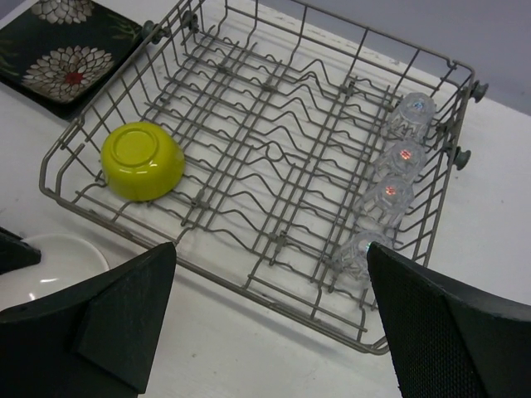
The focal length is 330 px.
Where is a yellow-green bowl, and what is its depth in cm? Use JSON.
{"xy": [143, 161], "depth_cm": 41.0}
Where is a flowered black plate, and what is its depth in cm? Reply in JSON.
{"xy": [63, 47], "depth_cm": 52.6}
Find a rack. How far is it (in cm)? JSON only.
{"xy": [274, 105], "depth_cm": 52.8}
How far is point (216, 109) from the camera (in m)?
0.519
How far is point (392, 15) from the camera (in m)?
0.561
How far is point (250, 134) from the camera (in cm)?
50.6
